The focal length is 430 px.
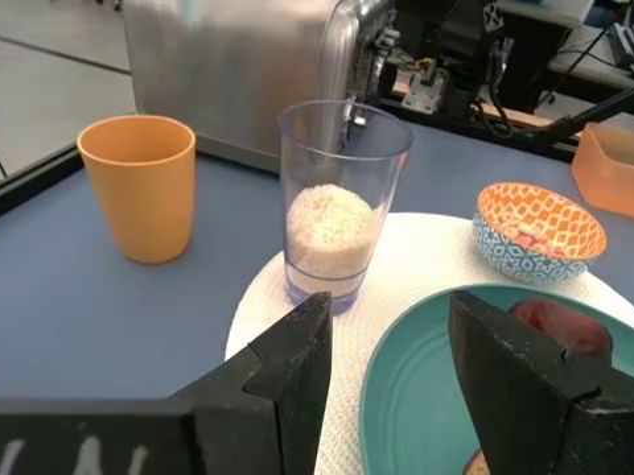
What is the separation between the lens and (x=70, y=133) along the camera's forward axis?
2367 millimetres

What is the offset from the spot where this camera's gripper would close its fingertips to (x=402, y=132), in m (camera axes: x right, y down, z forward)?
(0.037, -0.088, 0.165)

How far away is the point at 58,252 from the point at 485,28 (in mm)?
571

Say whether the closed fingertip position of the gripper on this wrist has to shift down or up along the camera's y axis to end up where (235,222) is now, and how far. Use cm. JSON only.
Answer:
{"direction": "up", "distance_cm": 3.5}

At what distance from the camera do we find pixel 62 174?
45.7 centimetres

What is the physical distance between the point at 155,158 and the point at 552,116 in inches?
30.64

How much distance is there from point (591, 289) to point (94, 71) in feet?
11.265

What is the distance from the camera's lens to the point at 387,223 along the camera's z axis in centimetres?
45.1

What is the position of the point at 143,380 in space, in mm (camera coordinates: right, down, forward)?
(-114, 95, 289)

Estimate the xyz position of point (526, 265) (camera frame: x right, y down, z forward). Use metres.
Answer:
(0.181, 0.024, 0.355)

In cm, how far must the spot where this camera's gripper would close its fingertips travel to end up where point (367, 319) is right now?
24.1

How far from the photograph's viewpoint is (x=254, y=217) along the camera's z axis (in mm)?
435

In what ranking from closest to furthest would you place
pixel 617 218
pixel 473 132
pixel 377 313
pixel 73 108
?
pixel 377 313
pixel 617 218
pixel 473 132
pixel 73 108

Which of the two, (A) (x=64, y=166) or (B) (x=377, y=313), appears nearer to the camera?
(B) (x=377, y=313)

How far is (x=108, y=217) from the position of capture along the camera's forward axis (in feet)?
1.088

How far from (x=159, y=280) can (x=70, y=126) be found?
2.502 m

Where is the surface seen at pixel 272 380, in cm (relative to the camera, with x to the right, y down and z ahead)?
(-0.6, 2.1, 6.3)

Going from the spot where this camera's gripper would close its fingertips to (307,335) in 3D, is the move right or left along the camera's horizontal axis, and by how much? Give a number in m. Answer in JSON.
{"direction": "left", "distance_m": 0.020}

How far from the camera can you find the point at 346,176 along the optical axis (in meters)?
0.248

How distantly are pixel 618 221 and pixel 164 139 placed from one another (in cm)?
53.2

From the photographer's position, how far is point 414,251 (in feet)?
1.376

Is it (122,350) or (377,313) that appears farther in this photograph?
(377,313)

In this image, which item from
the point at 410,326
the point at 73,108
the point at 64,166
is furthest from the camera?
the point at 73,108

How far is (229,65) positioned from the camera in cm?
42.9

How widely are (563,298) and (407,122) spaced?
16.64 inches

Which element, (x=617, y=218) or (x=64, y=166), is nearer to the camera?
(x=64, y=166)

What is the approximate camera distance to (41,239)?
38.5 centimetres
